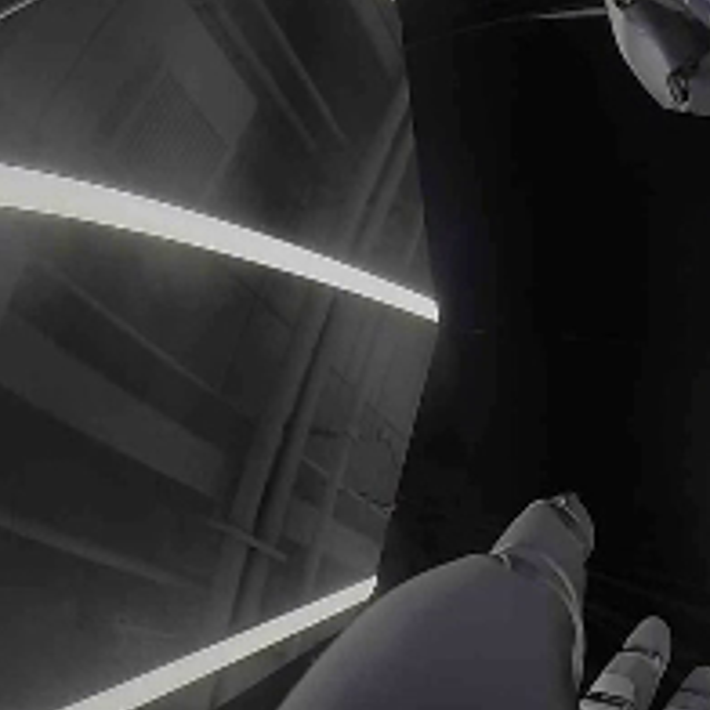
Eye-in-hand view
Can you tell how far the spot at pixel (x=135, y=632) is from the camera (cm)? A rough figure will do.

Approximately 226 cm

depth check: the spot at pixel (x=88, y=389) vs the spot at pixel (x=422, y=63), which is farther

The spot at pixel (x=88, y=389)

From this vantage point, how far off is the spot at pixel (x=646, y=143) (cm)? A rough figure will do.

Approximately 116 cm

Order the spot at pixel (x=81, y=581) and the spot at pixel (x=302, y=161) by distance to the camera: which is closest?

The spot at pixel (x=81, y=581)

